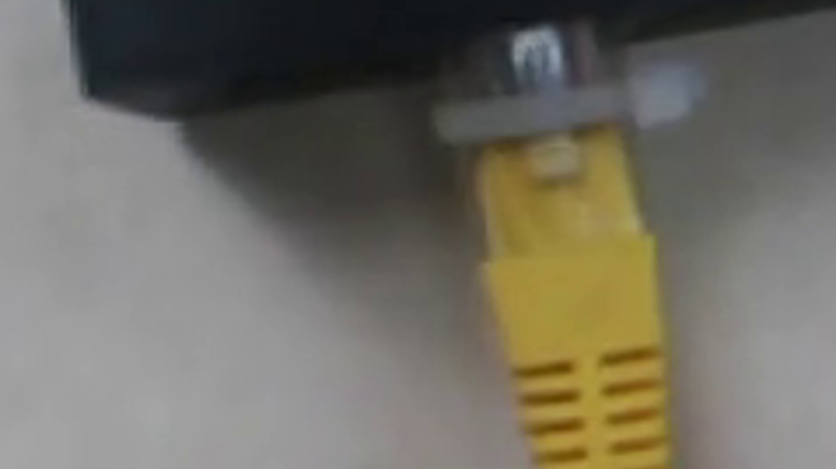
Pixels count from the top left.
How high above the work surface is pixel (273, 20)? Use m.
0.024 m

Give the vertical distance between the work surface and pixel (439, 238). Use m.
0.000 m

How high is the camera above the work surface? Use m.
0.131 m

